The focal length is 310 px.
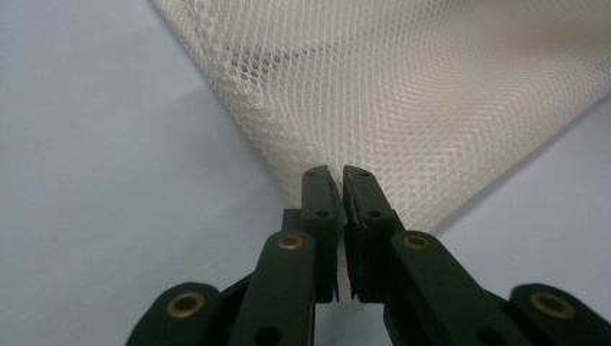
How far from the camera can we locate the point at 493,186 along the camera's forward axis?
0.489ft

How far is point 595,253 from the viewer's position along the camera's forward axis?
14.0 cm

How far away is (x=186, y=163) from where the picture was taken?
0.482 feet

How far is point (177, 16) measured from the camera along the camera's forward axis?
0.644 ft

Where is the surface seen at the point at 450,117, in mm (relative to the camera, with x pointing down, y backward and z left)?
(-29, -163, -76)

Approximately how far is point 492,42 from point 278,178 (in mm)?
176

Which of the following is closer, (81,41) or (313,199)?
(313,199)

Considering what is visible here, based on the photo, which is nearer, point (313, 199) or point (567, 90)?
point (313, 199)

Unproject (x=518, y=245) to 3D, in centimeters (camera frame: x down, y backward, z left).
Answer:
(3.2, -13.8, -9.4)

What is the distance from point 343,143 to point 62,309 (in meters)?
0.126

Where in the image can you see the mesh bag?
[402,92]

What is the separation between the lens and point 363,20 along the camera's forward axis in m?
0.199

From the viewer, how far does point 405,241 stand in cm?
7.0

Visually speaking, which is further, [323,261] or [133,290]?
[133,290]

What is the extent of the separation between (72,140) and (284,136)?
0.352 ft

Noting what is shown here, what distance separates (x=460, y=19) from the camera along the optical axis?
0.215 m

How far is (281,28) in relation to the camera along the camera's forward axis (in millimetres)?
180

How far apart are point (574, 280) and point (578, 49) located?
0.153m
